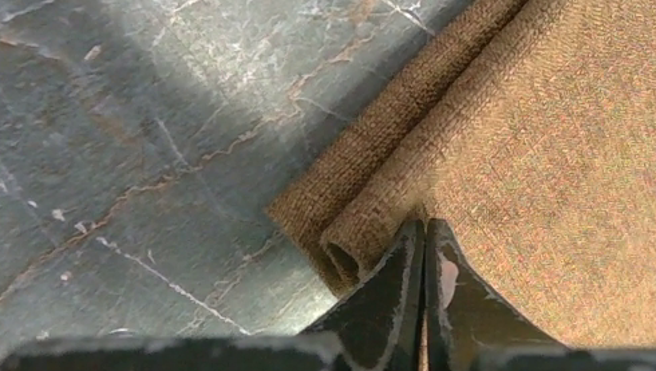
How much depth separates pixel (138, 62) from pixel (604, 127)? Use a full sentence.
Compared with pixel (138, 62), pixel (604, 127) is farther from the lens by 2.5 inches.
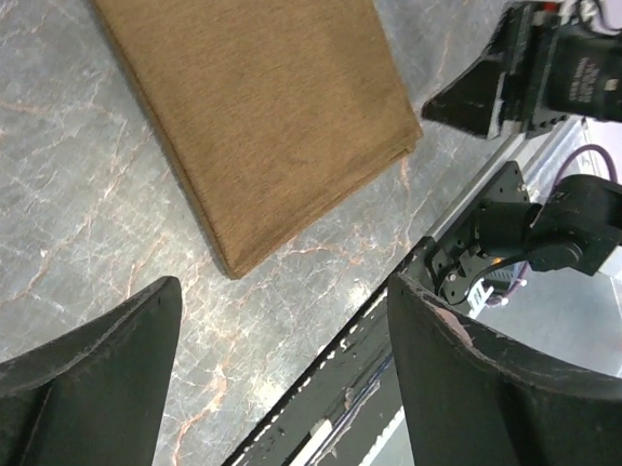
How much depth separates pixel (136, 26) from pixel (236, 423)? Use a full sentence.
Compared with pixel (136, 26), pixel (236, 423) is farther from the lens by 2.8 inches.
